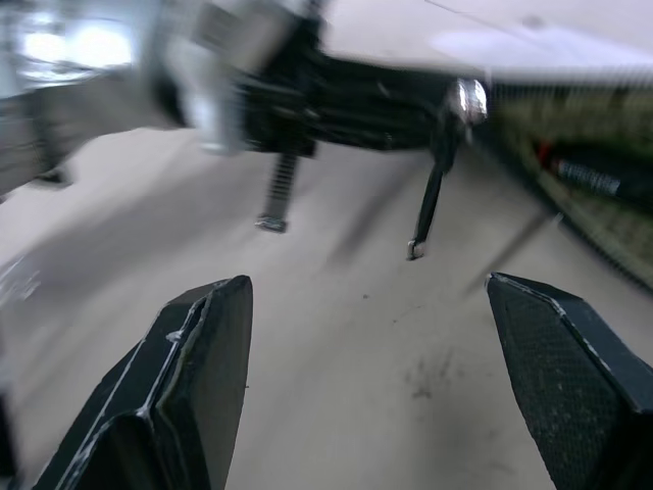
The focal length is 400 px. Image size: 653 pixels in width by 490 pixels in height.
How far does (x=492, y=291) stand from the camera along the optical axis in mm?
100

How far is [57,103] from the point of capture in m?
0.173

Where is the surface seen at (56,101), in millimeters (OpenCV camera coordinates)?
(-114, -62, 172)

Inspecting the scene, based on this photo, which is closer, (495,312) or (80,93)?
(495,312)

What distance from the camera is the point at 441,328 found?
159 millimetres

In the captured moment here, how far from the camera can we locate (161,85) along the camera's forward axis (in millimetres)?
157

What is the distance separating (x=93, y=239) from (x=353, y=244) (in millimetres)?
179

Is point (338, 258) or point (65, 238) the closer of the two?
point (338, 258)

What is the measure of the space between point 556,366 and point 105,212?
10.88 inches

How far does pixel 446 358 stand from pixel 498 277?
0.066m

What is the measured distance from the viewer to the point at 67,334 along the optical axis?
9.07 inches

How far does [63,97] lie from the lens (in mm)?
171

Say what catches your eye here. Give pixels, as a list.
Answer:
- red marker [579, 173]

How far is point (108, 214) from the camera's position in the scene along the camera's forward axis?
268mm

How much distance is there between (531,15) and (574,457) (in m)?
0.264

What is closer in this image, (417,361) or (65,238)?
(417,361)

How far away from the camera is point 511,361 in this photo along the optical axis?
0.090 meters

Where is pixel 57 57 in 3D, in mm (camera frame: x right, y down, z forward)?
(-108, -76, 162)
